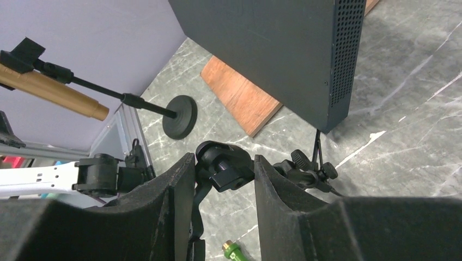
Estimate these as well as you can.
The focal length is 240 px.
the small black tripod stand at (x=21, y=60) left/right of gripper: left
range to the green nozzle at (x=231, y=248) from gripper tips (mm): 296
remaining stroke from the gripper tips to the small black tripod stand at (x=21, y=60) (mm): 200
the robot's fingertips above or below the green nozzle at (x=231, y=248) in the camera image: above
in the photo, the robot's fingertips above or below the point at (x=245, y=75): below
